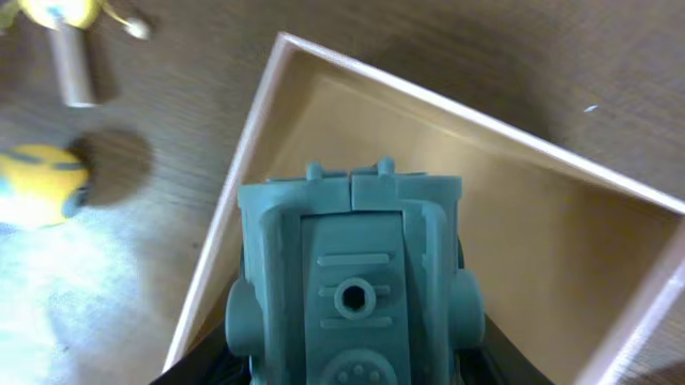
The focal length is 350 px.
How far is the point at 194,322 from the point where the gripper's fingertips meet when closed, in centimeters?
23.3

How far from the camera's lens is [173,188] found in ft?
0.868

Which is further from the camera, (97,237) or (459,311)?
(97,237)

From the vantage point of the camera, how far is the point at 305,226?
7.0cm

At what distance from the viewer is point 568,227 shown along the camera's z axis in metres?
0.237

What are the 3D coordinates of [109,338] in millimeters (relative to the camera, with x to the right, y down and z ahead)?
(-196, 126, 293)

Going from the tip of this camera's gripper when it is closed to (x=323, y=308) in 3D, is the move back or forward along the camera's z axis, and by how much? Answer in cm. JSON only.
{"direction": "back", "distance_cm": 2.7}

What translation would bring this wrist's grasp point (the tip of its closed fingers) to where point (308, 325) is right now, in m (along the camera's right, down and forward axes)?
(-0.006, -0.009, -0.027)

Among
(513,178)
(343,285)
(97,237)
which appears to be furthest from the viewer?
(97,237)

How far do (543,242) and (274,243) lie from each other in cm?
23.3

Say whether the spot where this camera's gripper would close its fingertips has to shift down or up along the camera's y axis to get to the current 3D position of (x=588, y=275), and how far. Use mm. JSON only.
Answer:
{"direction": "down", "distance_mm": 25}

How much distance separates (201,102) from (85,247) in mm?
157

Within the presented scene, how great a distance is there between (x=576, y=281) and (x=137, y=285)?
13.19 inches

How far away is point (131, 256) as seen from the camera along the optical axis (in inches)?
10.94

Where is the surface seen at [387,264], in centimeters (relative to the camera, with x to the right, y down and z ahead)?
(1.0, 1.4, 6.8)

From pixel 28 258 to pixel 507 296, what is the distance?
1.263 ft

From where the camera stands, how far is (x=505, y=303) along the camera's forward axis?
251 millimetres

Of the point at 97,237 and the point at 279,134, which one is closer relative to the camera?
the point at 279,134

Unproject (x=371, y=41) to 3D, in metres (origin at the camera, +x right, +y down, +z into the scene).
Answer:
(0.022, -0.101, 0.233)

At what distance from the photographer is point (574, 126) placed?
22.8 cm

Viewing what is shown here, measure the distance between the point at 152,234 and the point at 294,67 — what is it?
0.171 m

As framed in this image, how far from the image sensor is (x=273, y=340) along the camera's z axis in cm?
6.6

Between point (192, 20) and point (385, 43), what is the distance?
0.449 feet

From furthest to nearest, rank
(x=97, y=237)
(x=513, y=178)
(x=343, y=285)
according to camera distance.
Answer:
(x=97, y=237), (x=513, y=178), (x=343, y=285)

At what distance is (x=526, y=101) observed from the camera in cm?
22.9

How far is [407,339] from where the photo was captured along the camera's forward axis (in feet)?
0.219

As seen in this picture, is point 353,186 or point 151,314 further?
point 151,314
